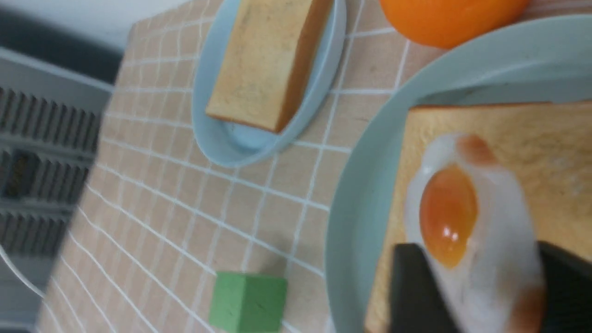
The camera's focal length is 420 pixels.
more distant of pixel (28, 102) / pixel (344, 82) = Pixel (28, 102).
pixel (301, 206) depth estimate = 28.6 cm.
real distance pixel (28, 102) to pixel (375, 125) = 79.3 cm.
measured depth of pixel (398, 278) = 9.0 cm.
pixel (375, 125) distance from lens = 22.8 cm.
pixel (402, 40) distance from viewpoint = 25.1 cm.
